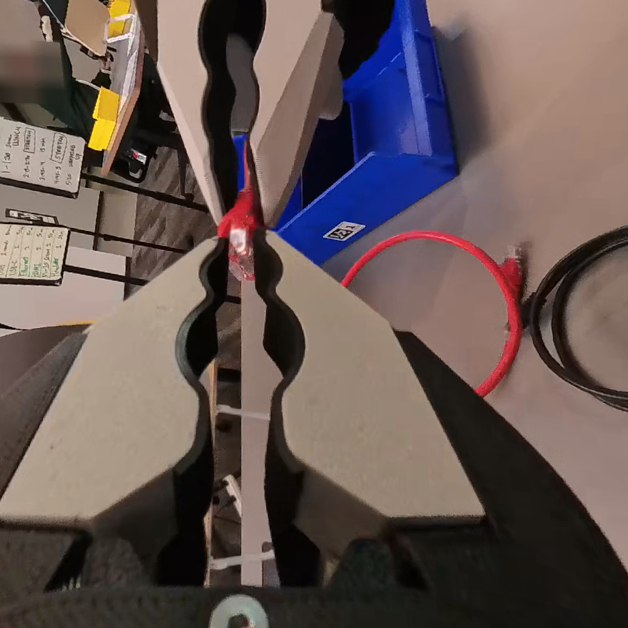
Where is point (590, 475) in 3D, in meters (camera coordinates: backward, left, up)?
(-0.342, -0.166, -0.098)

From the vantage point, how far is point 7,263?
4.760ft

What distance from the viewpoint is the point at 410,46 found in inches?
17.66

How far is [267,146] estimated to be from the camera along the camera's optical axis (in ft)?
0.484

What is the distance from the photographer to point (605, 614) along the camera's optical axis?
61 millimetres

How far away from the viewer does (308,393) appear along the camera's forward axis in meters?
0.083

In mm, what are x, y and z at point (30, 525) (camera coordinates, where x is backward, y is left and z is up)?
(-59, 37, -27)

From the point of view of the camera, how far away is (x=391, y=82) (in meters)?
0.552

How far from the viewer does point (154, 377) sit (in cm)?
8.2

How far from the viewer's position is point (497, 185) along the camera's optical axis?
0.424 m

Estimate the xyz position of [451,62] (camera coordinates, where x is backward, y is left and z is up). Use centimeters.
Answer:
(-48.5, -12.6, 24.6)

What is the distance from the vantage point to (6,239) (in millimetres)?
1495
